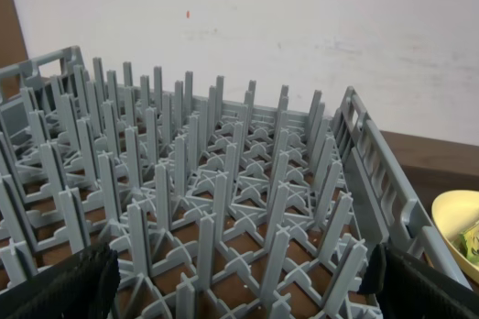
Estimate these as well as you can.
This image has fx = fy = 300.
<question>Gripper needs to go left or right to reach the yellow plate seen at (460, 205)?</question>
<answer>Right</answer>
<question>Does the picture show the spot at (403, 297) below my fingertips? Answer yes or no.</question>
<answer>Yes</answer>
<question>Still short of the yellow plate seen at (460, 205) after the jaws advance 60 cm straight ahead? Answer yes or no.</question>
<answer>No</answer>
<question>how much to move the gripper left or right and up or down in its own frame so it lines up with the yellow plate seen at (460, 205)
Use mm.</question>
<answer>Right by 291 mm and down by 158 mm</answer>
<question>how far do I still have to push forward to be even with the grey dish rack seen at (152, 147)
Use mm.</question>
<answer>275 mm</answer>
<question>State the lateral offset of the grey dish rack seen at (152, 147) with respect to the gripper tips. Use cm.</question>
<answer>Left by 11.1 cm</answer>
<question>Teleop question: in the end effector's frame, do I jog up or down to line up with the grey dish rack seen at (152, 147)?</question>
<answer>Down</answer>
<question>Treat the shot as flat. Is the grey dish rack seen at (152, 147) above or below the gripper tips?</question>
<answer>Above</answer>
